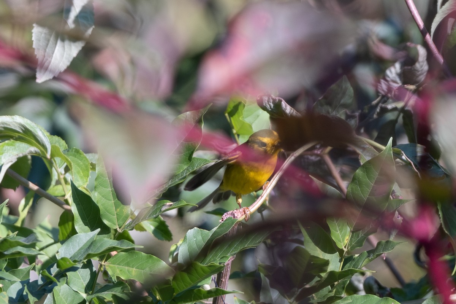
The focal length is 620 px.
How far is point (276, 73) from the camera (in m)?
0.375
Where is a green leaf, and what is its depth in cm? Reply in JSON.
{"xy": [91, 246], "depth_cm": 54.5}
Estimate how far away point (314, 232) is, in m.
0.567
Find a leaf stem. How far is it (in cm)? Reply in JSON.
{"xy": [38, 190], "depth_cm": 64.4}
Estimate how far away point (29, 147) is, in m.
0.626
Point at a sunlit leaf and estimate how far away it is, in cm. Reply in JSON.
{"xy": [374, 181], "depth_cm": 51.7}
